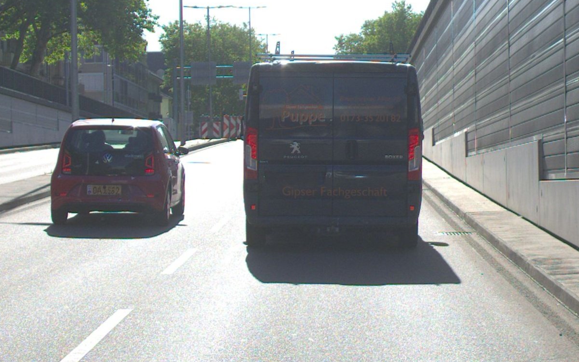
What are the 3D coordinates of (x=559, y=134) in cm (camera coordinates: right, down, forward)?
(328, -56, 2000)

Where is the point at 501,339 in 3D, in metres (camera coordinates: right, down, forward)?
(1.48, 1.10, 11.57)

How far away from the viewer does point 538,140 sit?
22639 millimetres

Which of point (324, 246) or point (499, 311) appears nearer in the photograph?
point (499, 311)

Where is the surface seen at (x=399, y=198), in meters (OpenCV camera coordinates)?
(1.20, 0.19, 18.12)

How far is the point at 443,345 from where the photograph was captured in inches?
446

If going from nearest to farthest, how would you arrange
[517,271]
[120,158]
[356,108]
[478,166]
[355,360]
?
[355,360]
[517,271]
[356,108]
[120,158]
[478,166]

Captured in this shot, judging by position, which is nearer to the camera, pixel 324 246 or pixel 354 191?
pixel 354 191

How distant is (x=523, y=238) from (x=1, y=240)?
6.24 metres

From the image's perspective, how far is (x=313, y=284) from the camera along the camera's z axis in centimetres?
1547

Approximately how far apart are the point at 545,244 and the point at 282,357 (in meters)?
8.33

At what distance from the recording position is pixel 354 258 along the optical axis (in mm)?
18321

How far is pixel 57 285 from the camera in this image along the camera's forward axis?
15174mm

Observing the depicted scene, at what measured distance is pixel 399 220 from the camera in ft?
59.5

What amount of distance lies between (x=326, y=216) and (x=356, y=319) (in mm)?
5470

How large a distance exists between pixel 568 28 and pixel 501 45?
8.66 meters

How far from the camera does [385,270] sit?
54.6 ft

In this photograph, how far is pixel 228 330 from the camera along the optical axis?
1209 centimetres

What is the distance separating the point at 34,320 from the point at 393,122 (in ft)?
21.5

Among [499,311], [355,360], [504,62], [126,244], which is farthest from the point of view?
[504,62]

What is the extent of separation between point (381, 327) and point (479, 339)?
2.75ft

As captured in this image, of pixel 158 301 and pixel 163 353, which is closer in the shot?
pixel 163 353

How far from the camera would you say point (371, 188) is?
18.1 m
